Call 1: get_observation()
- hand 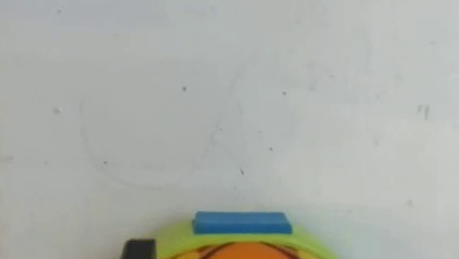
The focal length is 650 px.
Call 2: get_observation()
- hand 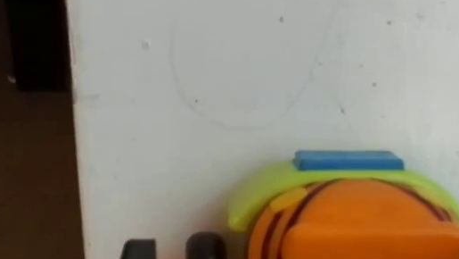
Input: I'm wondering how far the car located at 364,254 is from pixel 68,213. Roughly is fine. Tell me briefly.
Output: approx 34 in
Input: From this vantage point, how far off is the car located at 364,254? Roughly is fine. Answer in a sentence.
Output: It's about 6 in away.
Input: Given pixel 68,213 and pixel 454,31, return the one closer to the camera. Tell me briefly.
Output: Pixel 454,31, it seems.
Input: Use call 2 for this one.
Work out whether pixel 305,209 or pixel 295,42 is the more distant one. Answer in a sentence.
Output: Pixel 295,42 is the farther one.
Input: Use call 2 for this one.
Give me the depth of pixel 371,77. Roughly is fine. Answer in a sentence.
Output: I'd estimate 8 in.
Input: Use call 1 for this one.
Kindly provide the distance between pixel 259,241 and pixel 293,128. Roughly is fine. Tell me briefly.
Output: Best guess: 2 in.
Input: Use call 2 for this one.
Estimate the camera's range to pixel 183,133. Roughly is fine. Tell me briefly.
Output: Looks like 8 in.
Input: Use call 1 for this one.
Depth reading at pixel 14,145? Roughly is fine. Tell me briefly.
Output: Approximately 9 in.
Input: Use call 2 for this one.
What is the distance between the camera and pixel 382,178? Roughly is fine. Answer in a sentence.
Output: It's 7 in away.
